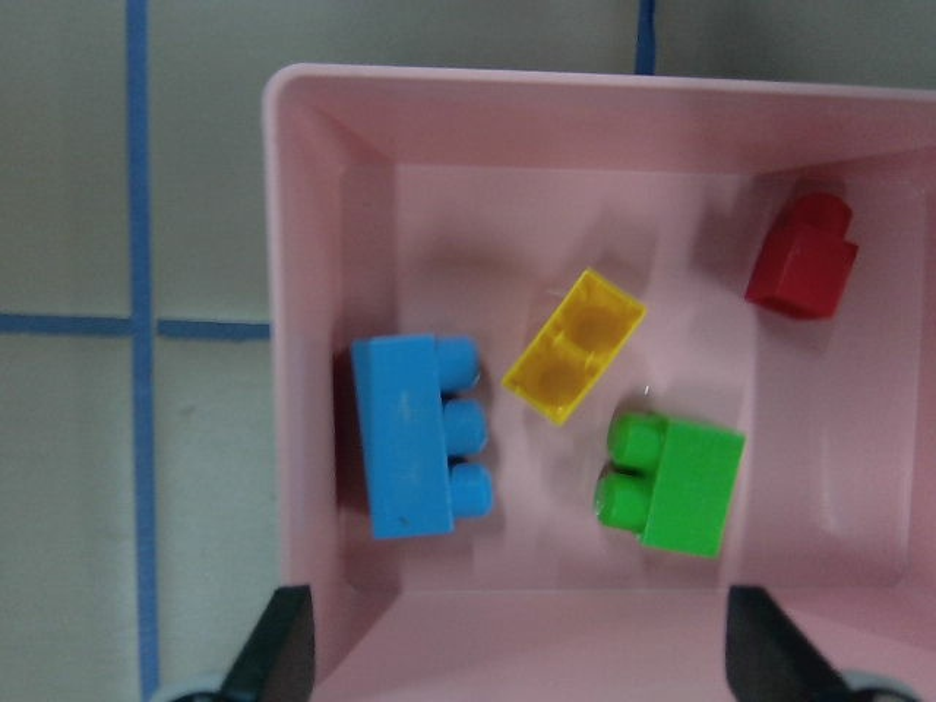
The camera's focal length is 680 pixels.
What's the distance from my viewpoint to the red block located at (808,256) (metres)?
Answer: The red block located at (808,256) sits about 0.358 metres away.
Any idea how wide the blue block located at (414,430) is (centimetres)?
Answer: roughly 6.5 centimetres
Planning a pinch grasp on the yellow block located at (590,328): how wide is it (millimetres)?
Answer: Best guess: 39 millimetres.
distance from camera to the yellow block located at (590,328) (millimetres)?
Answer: Depth: 357 millimetres.
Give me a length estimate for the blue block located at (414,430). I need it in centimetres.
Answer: I'd say 10.3 centimetres.
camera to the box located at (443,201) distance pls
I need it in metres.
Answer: The camera is 0.385 metres from the box located at (443,201).
